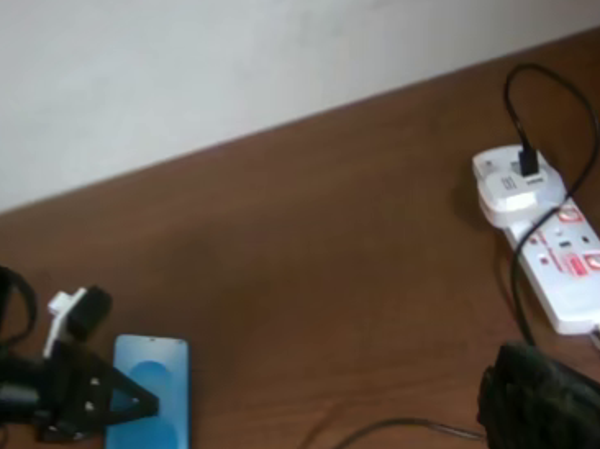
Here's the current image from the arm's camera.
<question>Please say distance from gripper finger tip until the white adapter at <589, 297>. Use cm.</question>
<answer>44.4 cm</answer>
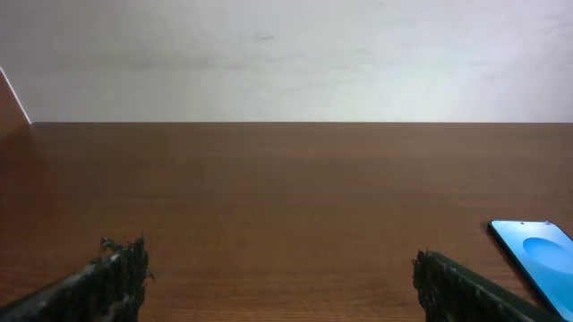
<question>Please say distance from gripper finger tip until the phone. Use cm.</question>
<answer>35.4 cm</answer>
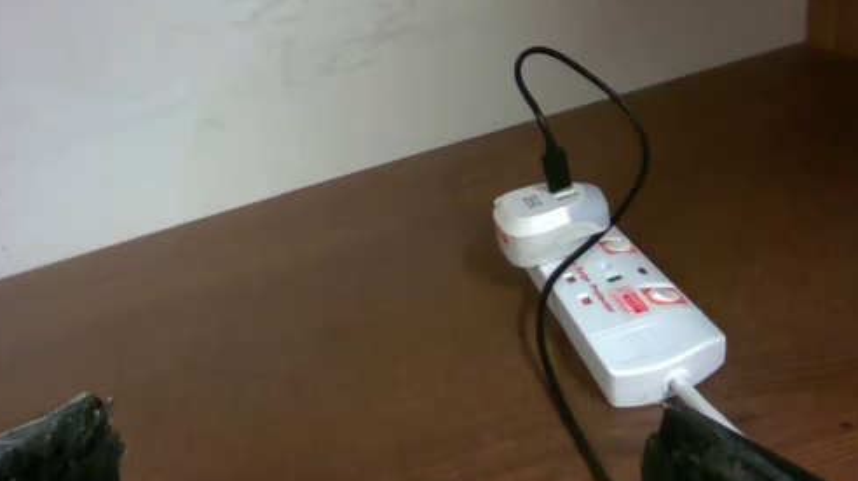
<question>Please say distance from gripper finger tip until the white adapter at <544, 222>. Use cm.</question>
<answer>27.8 cm</answer>
